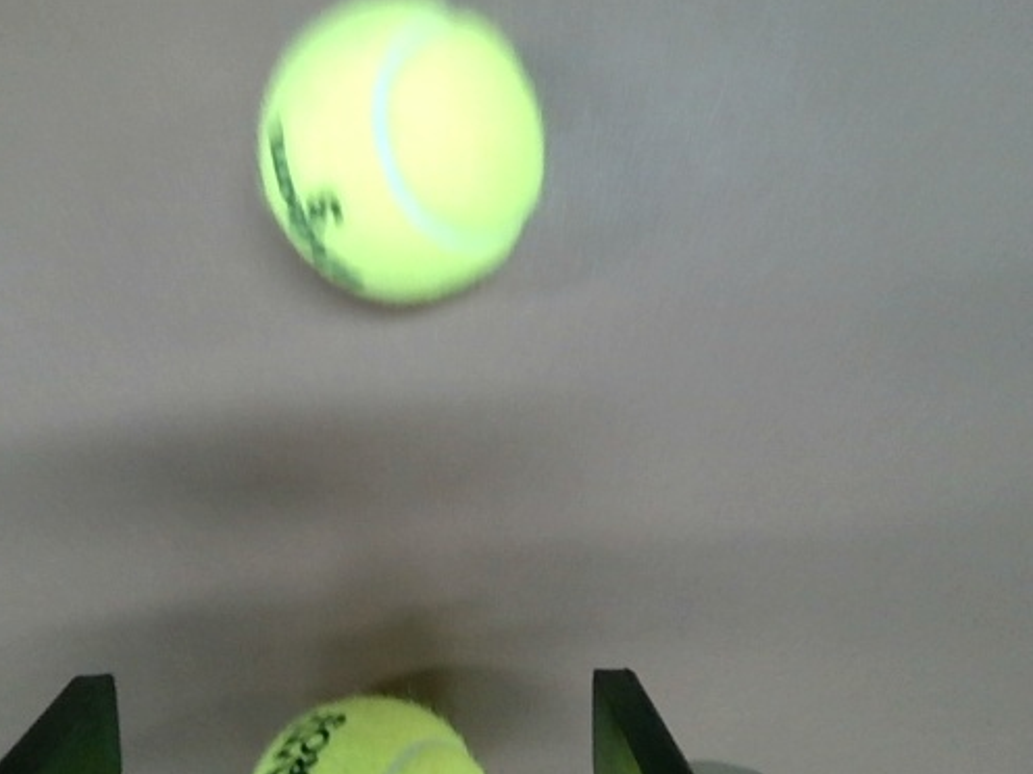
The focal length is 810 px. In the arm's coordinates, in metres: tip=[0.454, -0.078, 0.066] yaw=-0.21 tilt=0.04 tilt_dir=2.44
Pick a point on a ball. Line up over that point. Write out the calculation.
Ball: pixel (400, 121)
Going straight down, the gripper lands at: (379, 573)
Gap right in the image ≈ 0.011 m
Gap up in the image ≈ 0.115 m
Image right, in the arm's axes = (cos(yaw), sin(yaw)) = (cos(-0.21), sin(-0.21)) = (0.978, -0.208)
Image up, in the arm's axes = (-sin(yaw), cos(yaw)) = (0.208, 0.978)
Move = gap right × image right + gap up × image up = 0.011 × (0.978, -0.208) + 0.115 × (0.208, 0.978) = (0.035, 0.110) m
New position = tip + move = (0.454, -0.078) + (0.035, 0.110) = (0.489, 0.032) m
Distance to move = √(0.035² + 0.110²) = 0.115 m
Lined up before the move (within 0.02 m)? 0.115 ≥ 0.02, so no
